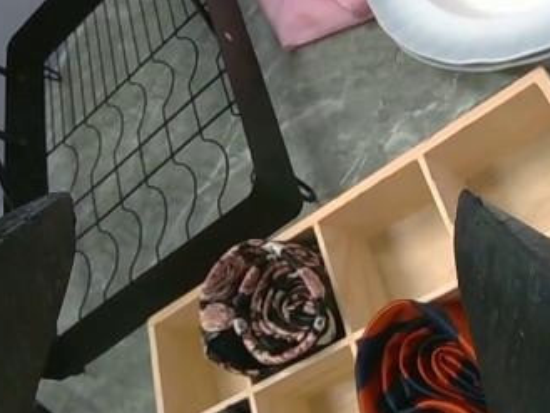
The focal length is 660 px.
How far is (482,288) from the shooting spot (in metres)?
0.13

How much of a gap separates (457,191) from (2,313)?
0.968 ft

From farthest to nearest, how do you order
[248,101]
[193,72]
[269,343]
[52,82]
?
[52,82] → [193,72] → [248,101] → [269,343]

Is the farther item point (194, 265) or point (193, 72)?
point (193, 72)

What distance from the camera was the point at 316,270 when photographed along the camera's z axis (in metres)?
0.38

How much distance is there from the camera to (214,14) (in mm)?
502

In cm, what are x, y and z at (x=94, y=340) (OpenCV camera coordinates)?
(-13.8, 10.1, 51.9)

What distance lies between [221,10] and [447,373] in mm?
326

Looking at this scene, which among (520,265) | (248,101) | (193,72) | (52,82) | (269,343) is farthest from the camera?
(52,82)

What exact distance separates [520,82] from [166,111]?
34.0 cm

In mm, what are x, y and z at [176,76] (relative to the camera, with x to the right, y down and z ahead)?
(-90, -120, 593)

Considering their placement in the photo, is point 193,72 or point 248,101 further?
point 193,72

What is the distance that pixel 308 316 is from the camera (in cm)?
38.2

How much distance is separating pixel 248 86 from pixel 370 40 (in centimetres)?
9.7

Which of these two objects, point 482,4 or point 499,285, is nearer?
point 499,285

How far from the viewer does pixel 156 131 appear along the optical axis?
1.909 ft

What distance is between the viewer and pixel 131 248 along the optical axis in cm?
56.1

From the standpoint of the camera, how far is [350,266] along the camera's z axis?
392 millimetres

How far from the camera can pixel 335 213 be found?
1.284ft

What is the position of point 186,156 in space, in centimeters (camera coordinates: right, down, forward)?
(-7.4, -4.3, 54.8)

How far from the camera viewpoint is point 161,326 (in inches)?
18.22

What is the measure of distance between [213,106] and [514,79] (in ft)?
0.82

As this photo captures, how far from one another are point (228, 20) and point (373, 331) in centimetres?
28.7
